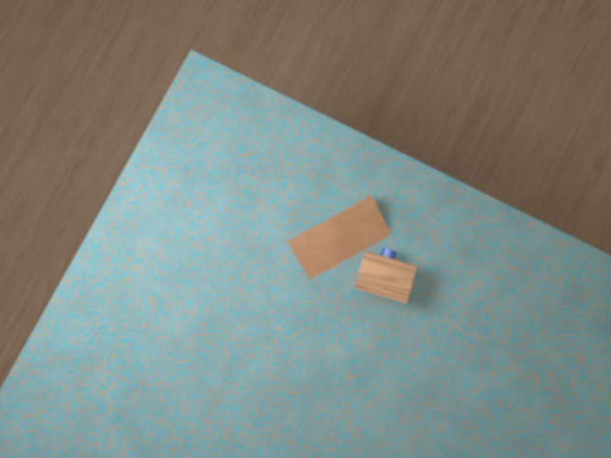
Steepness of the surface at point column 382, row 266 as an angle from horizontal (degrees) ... 0
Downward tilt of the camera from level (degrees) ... 82
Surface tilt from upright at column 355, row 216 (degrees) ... 62
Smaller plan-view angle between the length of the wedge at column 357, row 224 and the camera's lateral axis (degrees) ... 28
